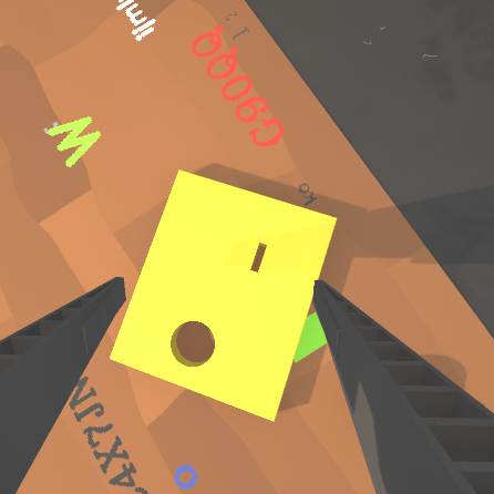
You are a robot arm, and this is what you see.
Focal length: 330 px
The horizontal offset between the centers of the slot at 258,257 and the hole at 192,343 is 2 inches.
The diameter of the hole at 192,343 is 1 inch.
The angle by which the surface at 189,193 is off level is 0 deg.
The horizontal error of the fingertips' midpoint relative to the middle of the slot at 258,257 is 1 inch.
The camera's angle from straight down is 8 deg.
